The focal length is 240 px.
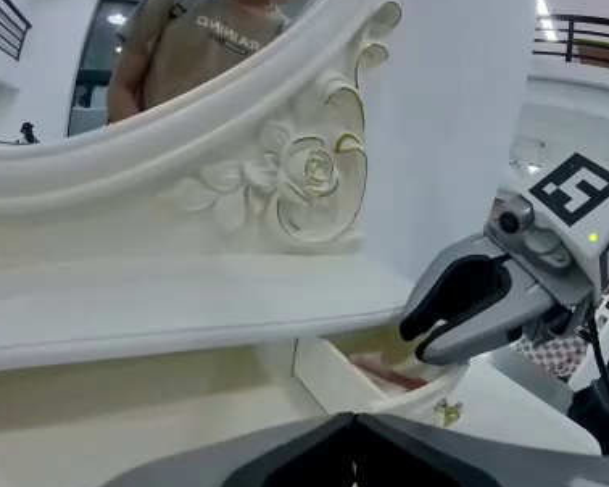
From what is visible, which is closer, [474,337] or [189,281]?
[474,337]

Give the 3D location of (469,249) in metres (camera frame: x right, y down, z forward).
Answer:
(0.137, 0.000, 0.175)

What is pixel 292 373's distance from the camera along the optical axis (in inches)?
8.14

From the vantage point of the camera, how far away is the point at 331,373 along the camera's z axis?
162 millimetres

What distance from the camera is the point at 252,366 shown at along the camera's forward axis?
224 millimetres

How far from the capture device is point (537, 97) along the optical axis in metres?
1.731

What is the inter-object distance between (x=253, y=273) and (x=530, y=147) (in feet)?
14.873

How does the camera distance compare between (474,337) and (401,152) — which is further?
(401,152)

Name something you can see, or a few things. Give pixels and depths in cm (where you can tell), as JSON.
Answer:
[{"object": "ornate white mirror", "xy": [129, 33]}, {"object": "box", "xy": [352, 378], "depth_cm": 14.3}]

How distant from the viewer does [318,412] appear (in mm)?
182

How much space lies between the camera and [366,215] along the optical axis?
1.135ft

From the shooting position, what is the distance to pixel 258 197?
25.4 centimetres

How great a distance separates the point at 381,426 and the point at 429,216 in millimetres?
442

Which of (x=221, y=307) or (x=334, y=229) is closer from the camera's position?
(x=221, y=307)

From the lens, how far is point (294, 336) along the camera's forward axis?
0.511 ft

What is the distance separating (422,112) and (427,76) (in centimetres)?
5.6

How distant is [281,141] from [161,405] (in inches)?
10.20

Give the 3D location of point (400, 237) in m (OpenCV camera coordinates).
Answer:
(0.167, -0.014, 0.409)
